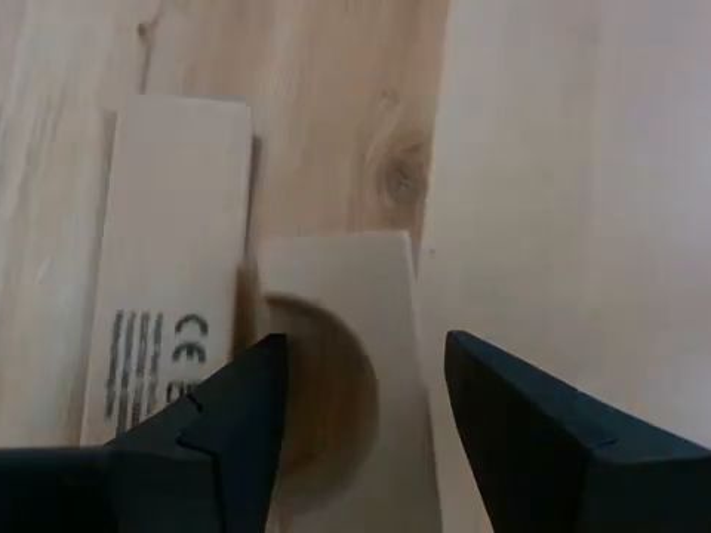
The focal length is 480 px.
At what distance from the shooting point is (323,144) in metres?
0.125

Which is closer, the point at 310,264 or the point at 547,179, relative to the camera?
the point at 310,264

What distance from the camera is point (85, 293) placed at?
0.110 metres

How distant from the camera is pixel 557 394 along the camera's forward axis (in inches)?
2.99

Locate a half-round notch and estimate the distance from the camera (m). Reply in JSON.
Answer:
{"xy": [329, 382], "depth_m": 0.107}

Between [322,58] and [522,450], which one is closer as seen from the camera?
[522,450]

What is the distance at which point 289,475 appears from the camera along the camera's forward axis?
10.5 centimetres

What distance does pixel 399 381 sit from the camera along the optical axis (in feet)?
0.302

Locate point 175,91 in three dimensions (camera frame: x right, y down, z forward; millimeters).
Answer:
(-46, -45, 121)

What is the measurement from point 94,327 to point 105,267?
0.044 feet

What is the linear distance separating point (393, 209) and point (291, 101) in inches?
1.54

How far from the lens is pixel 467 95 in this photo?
0.439ft

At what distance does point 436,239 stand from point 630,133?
0.065m

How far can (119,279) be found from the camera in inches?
3.99

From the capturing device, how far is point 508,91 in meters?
0.136

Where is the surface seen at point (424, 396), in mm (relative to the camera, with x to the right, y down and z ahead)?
(13, 25, 92)

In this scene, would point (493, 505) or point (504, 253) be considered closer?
point (493, 505)

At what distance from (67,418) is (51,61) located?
8.9cm
